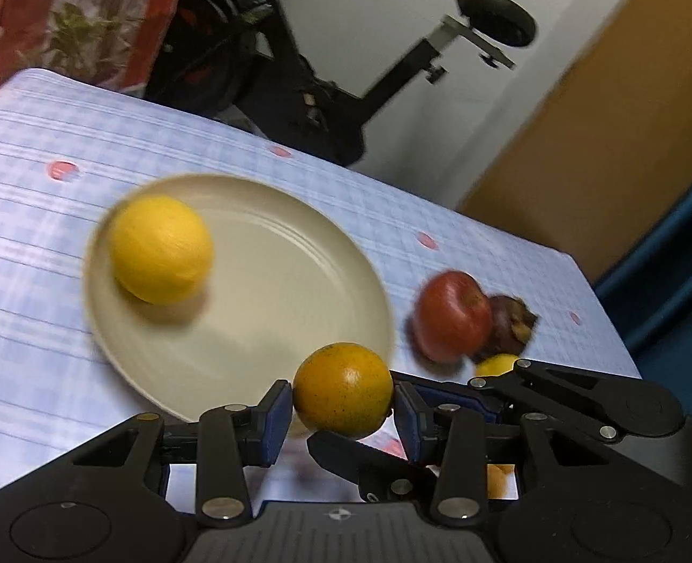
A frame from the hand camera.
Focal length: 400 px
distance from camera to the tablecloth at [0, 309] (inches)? 5.9 in
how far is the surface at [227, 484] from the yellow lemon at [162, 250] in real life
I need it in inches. 5.2 in
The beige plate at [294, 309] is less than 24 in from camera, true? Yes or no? yes
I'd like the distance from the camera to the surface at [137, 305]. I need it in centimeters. 18.7 cm
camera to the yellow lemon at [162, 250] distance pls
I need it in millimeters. 169 mm
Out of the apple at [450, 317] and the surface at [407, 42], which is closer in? the apple at [450, 317]
